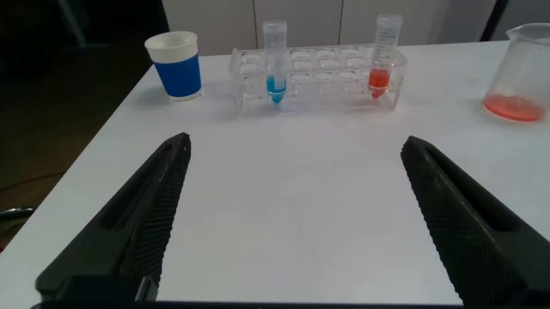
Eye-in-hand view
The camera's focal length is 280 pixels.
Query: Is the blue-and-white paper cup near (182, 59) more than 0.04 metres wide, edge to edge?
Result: Yes
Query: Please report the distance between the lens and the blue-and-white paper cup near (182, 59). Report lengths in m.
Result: Around 0.413 metres
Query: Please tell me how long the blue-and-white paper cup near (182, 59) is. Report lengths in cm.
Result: Around 10.8 centimetres
